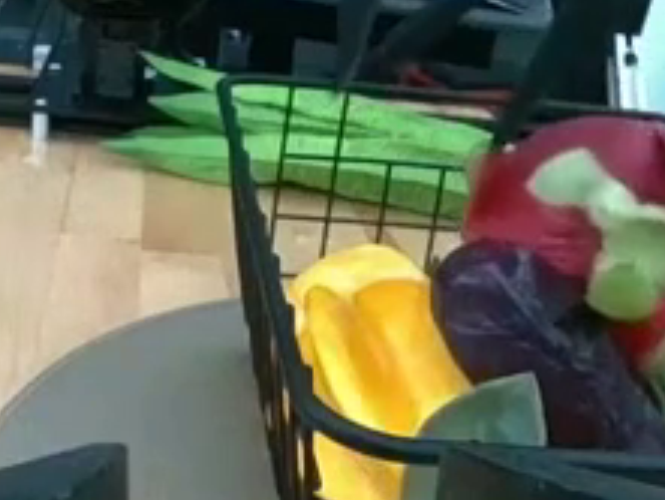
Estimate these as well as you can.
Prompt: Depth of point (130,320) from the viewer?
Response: around 47.6 cm

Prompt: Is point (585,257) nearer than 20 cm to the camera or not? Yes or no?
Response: no

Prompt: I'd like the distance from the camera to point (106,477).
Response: around 9.0 cm

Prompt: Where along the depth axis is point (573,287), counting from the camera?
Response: around 26.5 cm

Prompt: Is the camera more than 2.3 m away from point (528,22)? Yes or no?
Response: no

